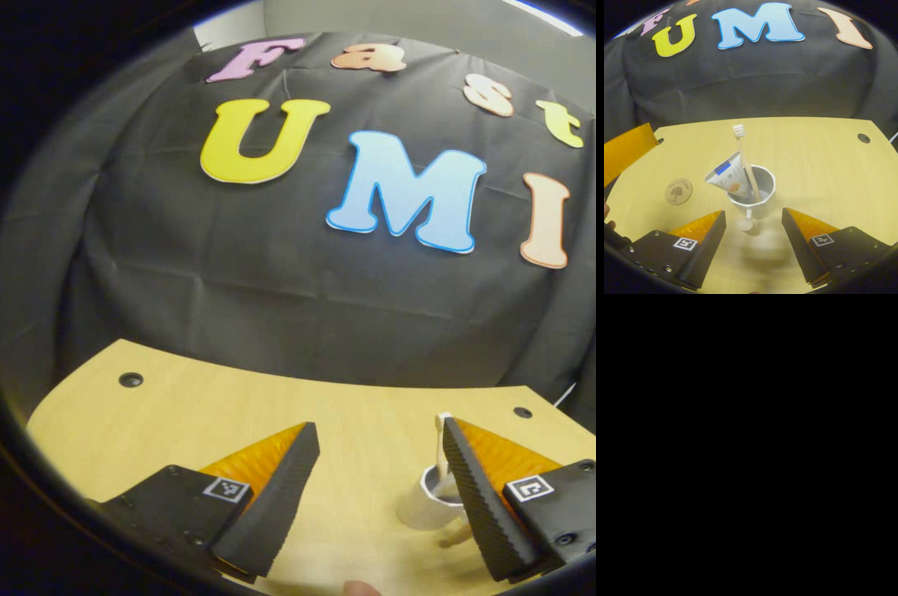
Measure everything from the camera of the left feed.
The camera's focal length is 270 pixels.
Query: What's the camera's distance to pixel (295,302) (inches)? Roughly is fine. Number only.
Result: 28
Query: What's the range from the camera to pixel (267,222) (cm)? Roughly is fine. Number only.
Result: 71
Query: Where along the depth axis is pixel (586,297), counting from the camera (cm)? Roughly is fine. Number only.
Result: 52
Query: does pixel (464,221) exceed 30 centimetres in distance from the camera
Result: yep
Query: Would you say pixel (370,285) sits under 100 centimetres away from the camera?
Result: yep
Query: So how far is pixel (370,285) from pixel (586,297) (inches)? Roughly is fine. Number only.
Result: 32
